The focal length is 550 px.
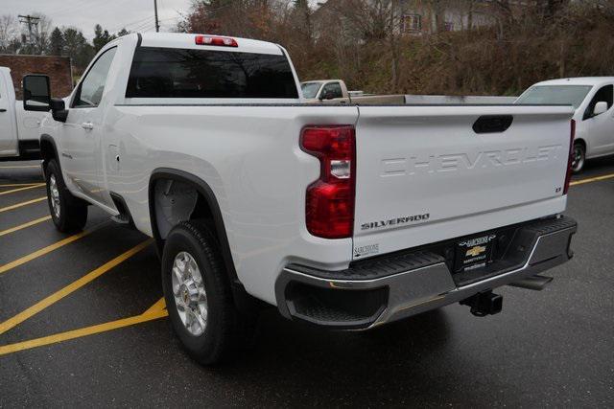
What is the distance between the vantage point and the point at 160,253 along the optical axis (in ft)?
12.9

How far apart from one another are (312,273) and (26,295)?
3.22 m

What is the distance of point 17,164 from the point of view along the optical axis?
13367 millimetres

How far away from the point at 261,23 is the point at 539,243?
37800 mm

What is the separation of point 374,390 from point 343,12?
29544mm

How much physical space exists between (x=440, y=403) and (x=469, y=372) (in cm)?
40

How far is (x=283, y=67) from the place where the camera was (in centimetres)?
525

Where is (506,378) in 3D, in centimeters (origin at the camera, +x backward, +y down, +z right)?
(-317, 101, 116)

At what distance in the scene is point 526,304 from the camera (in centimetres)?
423

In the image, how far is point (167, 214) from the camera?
3.90 meters

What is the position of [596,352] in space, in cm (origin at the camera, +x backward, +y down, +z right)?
(-343, 94, 182)

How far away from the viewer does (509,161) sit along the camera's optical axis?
2980 mm

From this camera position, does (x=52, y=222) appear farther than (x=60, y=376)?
Yes

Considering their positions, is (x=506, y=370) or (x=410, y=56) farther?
(x=410, y=56)

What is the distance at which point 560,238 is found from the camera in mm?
3217

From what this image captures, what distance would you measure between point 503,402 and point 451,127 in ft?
4.96

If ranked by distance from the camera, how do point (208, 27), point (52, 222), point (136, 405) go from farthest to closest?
point (208, 27) → point (52, 222) → point (136, 405)

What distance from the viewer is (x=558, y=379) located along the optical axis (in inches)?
124

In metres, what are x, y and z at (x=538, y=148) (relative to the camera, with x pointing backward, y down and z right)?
(-3.14, -0.32, 1.33)

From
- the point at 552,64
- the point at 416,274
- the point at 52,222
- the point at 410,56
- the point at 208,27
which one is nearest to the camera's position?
the point at 416,274

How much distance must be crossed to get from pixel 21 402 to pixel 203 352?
3.26 feet

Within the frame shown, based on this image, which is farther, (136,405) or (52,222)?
(52,222)

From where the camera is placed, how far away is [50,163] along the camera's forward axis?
245 inches
